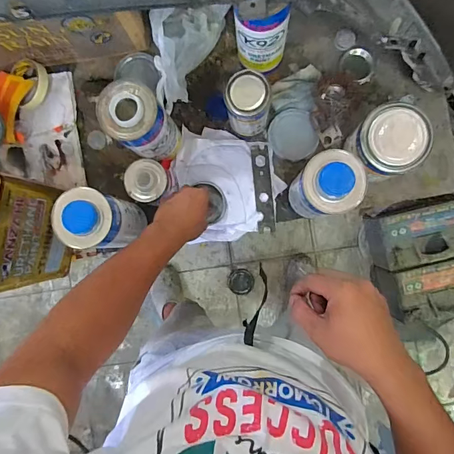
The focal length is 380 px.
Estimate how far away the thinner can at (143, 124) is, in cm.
59.5
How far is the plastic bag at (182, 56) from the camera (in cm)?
67.4
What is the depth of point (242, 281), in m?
1.41
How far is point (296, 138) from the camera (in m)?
0.69
